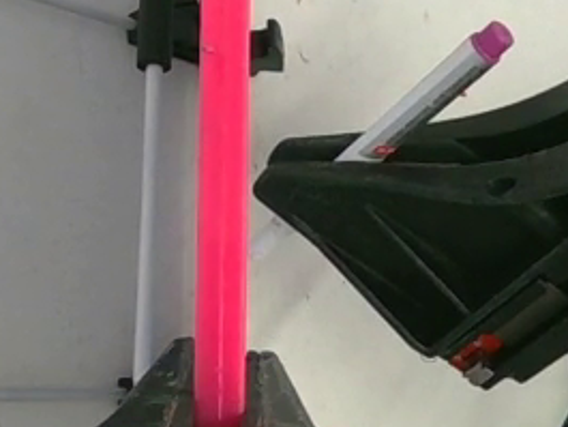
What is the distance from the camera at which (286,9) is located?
1.502 ft

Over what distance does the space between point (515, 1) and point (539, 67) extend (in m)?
0.048

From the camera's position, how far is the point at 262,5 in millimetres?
446

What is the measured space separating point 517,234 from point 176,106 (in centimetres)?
17.8

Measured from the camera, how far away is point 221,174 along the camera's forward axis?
4.47 inches

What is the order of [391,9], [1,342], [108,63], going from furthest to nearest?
[391,9] > [108,63] > [1,342]

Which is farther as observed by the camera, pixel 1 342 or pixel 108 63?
pixel 108 63

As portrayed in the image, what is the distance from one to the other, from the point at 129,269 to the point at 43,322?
0.148 feet

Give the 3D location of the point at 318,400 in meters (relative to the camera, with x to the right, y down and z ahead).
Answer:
(0.016, 0.091, 0.452)

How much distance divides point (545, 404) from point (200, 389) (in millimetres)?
538

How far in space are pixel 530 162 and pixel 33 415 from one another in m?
0.198

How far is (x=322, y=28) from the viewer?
18.75 inches

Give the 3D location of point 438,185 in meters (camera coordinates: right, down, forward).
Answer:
(0.045, -0.008, 0.274)

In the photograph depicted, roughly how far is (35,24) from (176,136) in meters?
0.076

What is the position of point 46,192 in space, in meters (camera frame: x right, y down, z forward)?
(-0.090, -0.008, 0.350)

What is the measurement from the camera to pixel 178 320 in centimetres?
39.0

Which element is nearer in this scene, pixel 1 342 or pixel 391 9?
pixel 1 342

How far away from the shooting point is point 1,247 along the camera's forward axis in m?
0.335

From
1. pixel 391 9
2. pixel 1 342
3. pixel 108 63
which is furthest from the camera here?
pixel 391 9

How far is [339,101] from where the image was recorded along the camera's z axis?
0.481 metres

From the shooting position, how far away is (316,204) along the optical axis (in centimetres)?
29.7

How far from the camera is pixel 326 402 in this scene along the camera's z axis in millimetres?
455
